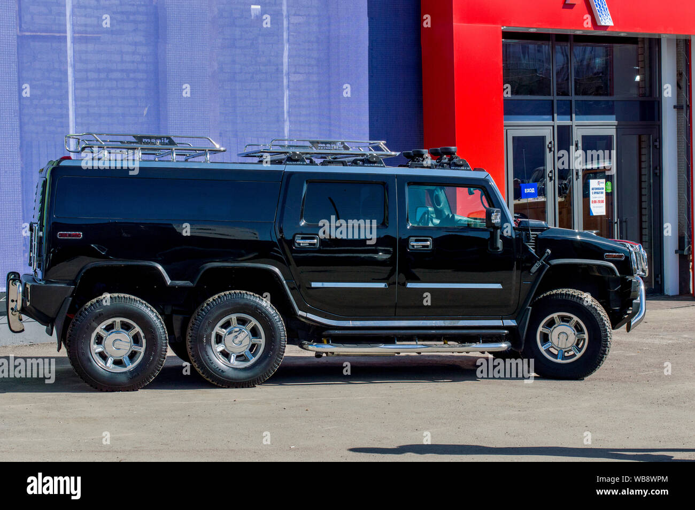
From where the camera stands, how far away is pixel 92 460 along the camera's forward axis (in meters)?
5.37

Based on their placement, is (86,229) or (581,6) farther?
(581,6)

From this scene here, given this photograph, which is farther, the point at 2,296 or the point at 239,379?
the point at 2,296

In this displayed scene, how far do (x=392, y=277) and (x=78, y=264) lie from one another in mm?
2934

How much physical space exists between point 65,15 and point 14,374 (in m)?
5.58

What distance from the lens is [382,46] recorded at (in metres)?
13.4

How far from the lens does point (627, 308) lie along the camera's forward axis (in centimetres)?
849

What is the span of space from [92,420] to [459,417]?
2.94 metres

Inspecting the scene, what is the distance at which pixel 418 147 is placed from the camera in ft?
44.0

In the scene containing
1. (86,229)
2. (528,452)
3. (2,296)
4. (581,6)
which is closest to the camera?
(528,452)

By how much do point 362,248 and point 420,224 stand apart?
0.64m

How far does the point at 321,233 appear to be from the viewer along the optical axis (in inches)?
311

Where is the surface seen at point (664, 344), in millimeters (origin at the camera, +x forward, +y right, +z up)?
(10539, 4072, -1149)

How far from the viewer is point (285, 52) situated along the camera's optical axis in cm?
1294

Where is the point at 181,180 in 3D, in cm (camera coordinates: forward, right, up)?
(777, -157, 71)

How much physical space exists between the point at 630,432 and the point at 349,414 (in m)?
2.21

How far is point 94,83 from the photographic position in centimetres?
1188

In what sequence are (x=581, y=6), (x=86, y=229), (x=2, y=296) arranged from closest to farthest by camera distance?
(x=86, y=229), (x=2, y=296), (x=581, y=6)

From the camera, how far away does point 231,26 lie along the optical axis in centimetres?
1260

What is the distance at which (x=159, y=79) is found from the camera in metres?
12.2

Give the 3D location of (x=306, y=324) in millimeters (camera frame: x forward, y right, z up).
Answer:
(8117, -404, -684)

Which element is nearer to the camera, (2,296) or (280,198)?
(280,198)

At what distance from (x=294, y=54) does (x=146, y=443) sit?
851 centimetres
